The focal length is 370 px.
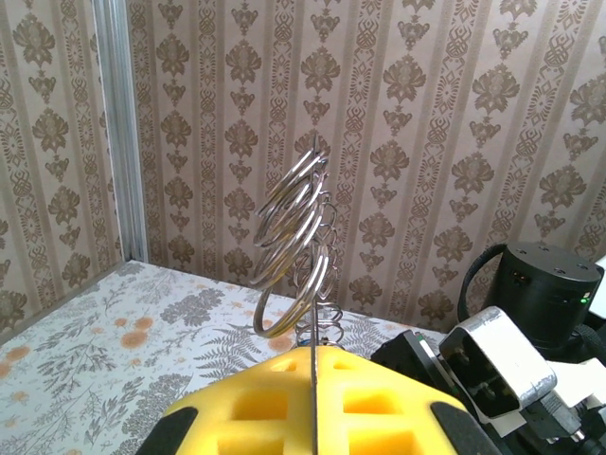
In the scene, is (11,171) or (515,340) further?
(11,171)

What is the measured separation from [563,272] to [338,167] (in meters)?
0.486

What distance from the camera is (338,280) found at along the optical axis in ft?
2.515

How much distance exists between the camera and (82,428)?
17.74 inches

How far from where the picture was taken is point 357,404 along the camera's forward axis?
2.83 inches

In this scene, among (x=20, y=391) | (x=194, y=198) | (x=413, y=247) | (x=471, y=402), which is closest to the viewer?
(x=471, y=402)

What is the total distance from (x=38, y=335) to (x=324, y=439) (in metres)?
0.701

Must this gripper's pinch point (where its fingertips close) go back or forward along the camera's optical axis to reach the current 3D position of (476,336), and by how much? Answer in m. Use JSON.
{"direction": "forward", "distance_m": 0.077}

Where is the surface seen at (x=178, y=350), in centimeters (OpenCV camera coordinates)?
(-20.5, 19.5, 58.8)

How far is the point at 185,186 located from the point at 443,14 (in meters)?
0.569

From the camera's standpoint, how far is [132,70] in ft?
2.340

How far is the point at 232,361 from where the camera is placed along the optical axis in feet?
1.888

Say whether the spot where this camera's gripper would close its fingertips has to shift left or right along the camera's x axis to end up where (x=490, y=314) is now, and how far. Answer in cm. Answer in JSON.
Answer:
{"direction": "right", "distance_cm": 8.8}

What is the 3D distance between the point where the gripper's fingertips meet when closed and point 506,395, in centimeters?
12.0

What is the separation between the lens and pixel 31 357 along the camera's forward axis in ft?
1.784

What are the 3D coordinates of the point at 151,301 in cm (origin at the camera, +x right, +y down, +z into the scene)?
(-29.1, 13.9, 69.2)

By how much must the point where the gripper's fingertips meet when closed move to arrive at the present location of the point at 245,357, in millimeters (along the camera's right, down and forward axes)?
(-98, 172, 493)

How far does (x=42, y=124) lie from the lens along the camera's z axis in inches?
23.70

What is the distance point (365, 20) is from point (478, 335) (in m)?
0.562

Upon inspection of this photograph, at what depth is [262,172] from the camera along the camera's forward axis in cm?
72.4

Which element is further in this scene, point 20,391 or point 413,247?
point 413,247

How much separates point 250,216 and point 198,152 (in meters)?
0.166

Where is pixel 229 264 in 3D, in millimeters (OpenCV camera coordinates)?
(-172, 82, 827)

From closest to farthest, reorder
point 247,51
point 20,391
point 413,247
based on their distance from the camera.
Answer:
point 20,391 < point 247,51 < point 413,247

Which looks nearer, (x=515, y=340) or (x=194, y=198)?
(x=515, y=340)

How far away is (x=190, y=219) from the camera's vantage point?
80.9cm

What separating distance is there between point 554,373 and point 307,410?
0.485 ft
